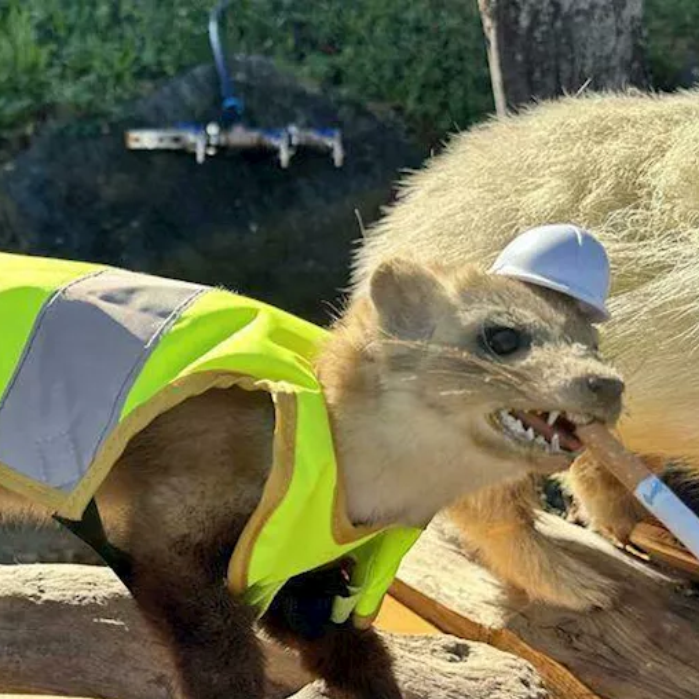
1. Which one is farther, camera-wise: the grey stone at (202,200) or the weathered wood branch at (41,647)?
grey stone
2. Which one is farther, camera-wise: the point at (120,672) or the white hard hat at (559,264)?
point at (120,672)
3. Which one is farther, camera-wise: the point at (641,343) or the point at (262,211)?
point at (262,211)
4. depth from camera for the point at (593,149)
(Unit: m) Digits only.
1.033
